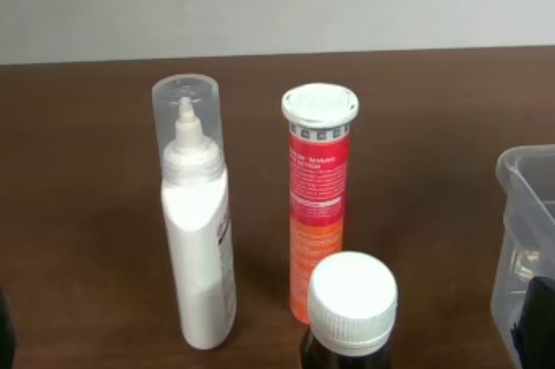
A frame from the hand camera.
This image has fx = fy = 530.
Input: Which has fewer pixel columns between it and the image's right edge: the white bottle near <194, 186> or the dark bottle near <353, 290>?
A) the white bottle
B) the dark bottle
Output: B) the dark bottle
Input: Scanning the image column by column from right to left, which do you reach first, the dark bottle near <353, 290> or the white bottle near <194, 186>?
A) the white bottle
B) the dark bottle
Output: B) the dark bottle
Input: If the items were listed from top to bottom as they appear in the image, would the dark bottle near <353, 290> come before the white bottle near <194, 186>?
A) yes
B) no
Output: B) no
